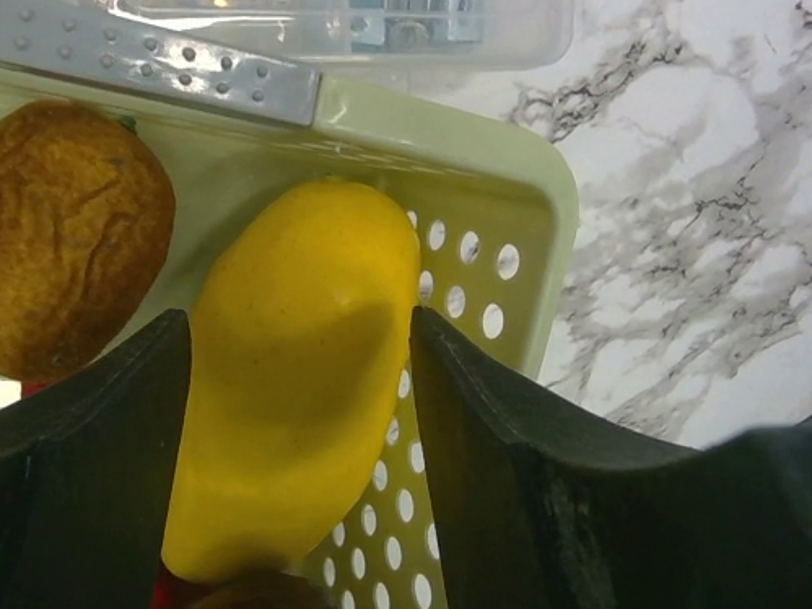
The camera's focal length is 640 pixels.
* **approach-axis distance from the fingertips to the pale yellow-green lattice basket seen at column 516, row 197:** 0.020 m
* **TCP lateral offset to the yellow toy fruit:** left 0.003 m
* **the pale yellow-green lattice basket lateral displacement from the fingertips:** right 0.050 m
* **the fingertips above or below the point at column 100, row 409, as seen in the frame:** above
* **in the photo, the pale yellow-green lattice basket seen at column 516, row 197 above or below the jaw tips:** above
